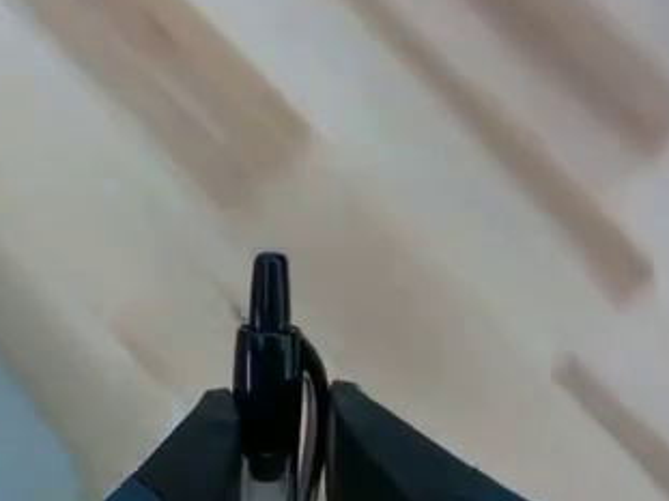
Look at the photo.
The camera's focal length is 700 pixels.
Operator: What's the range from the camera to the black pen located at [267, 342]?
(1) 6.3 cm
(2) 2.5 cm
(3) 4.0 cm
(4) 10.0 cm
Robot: (4)
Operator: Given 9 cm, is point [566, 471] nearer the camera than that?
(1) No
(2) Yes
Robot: (1)
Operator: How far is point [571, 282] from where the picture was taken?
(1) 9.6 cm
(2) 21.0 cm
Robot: (2)
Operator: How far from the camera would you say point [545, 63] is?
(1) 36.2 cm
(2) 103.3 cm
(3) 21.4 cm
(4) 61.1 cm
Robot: (3)
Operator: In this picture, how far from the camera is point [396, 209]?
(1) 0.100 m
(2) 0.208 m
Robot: (2)
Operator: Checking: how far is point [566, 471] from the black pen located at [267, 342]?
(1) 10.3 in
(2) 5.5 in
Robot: (2)
